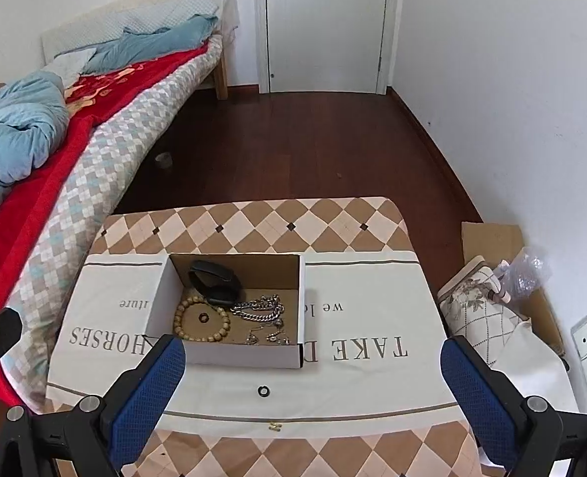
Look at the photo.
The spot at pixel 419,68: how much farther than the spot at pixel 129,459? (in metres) 1.45
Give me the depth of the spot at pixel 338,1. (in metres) 1.59
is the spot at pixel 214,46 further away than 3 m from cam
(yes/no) no
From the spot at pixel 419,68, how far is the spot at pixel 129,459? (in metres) 1.95
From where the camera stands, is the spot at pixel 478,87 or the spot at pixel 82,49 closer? spot at pixel 478,87
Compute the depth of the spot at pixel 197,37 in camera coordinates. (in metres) 1.44
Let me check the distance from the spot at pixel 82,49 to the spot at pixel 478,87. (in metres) 2.51
